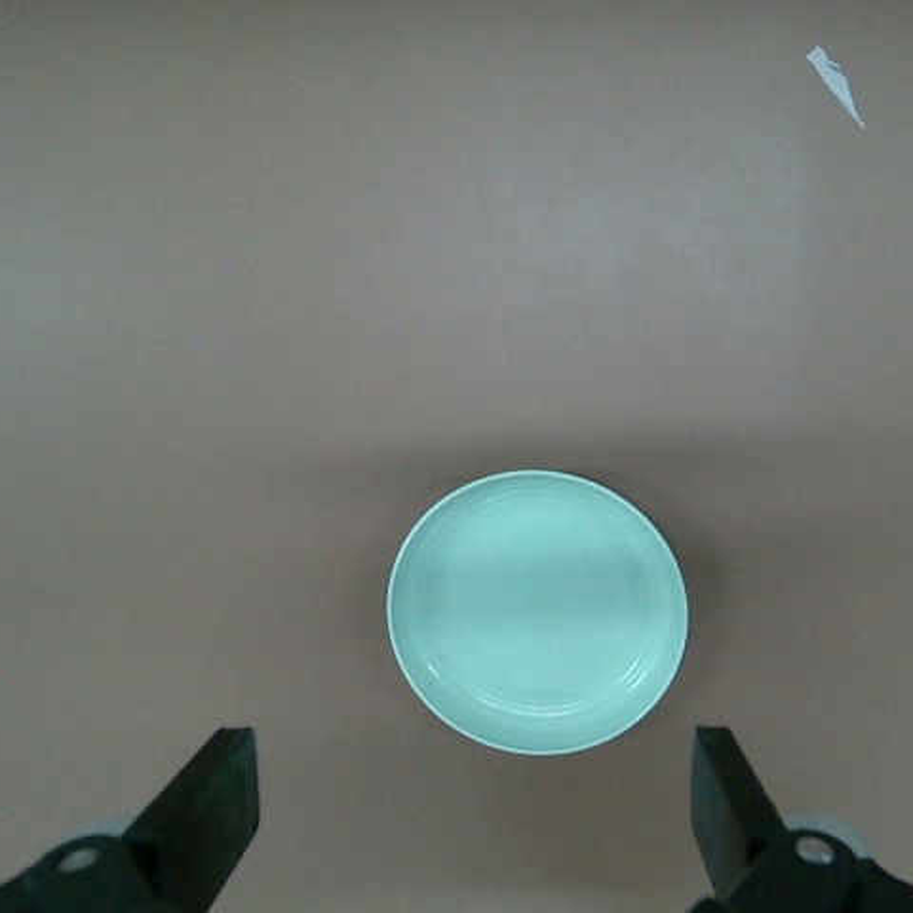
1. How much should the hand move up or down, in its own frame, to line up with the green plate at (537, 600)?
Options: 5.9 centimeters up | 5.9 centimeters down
5.9 centimeters down
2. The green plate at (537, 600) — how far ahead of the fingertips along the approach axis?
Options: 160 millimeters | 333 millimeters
333 millimeters
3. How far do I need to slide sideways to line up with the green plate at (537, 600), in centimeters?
1.9 centimeters right
